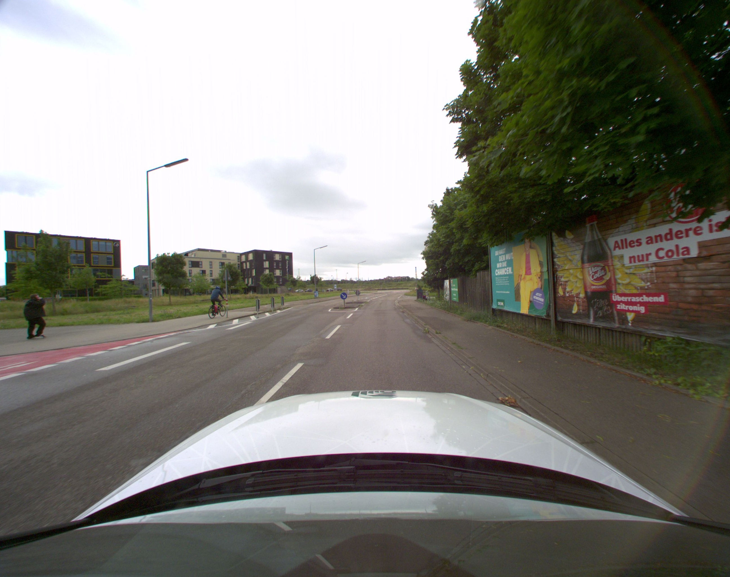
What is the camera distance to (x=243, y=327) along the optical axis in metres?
12.5

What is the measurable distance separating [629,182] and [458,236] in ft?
12.9

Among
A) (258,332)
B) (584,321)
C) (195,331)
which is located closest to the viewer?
(584,321)

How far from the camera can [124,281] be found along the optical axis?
189 feet

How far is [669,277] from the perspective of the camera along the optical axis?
4.28 meters

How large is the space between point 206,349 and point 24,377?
3.17 meters

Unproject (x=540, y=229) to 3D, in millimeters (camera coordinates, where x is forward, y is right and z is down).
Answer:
(5919, 3698, -1235)

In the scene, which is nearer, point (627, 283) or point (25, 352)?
point (627, 283)

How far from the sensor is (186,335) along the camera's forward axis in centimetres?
1057

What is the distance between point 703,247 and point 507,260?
5.64m

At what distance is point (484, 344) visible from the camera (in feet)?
21.8

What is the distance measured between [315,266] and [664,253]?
44.4 metres

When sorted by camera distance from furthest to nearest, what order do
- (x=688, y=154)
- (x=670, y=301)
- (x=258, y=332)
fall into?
(x=258, y=332)
(x=670, y=301)
(x=688, y=154)

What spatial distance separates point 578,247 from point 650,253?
1548 mm

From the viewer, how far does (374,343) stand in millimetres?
7794

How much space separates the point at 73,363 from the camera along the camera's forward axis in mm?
6456

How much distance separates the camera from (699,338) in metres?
3.88

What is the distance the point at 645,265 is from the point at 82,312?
3710 cm

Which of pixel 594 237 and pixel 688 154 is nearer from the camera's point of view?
pixel 688 154

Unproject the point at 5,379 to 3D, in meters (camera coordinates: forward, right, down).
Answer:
(5.37, -7.16, 1.80)

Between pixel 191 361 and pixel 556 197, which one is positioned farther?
pixel 191 361

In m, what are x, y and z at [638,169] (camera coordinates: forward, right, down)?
(2.51, 2.47, -1.07)

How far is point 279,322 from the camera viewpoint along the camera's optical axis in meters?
13.6
